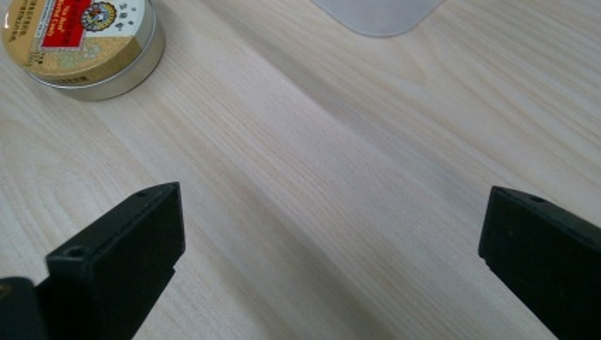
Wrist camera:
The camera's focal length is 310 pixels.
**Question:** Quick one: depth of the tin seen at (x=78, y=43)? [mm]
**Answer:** about 146 mm

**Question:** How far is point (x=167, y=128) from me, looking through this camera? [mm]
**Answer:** about 157 mm

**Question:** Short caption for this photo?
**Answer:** Gripper above a wooden surface

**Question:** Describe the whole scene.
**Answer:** A pale wood-grain surface fills most of the view, with two black gripper fingers at the lower left and right. A round, decorated metal tin sits in the top left corner. Part of a flat grey item with a rounded corner shows at the top edge.

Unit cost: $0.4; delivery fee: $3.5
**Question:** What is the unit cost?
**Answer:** The unit cost is $0.4.

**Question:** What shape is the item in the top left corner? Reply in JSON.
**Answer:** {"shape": "round"}

